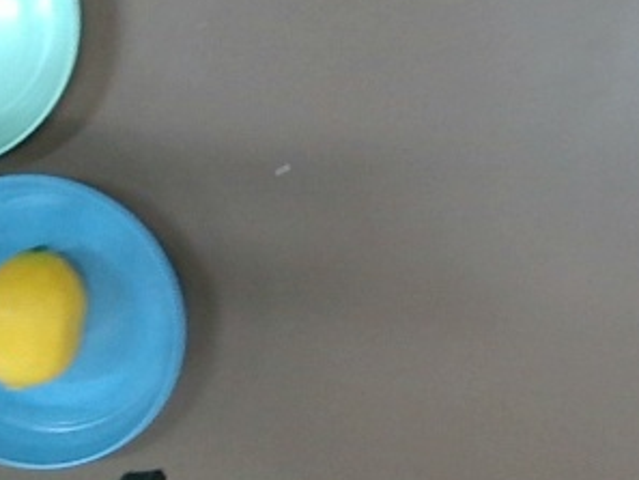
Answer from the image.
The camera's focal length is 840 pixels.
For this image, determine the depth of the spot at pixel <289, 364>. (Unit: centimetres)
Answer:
59.6 centimeters
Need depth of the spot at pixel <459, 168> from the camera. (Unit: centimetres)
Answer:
54.8 centimeters
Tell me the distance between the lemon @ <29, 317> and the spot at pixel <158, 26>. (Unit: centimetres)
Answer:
20.4 centimeters
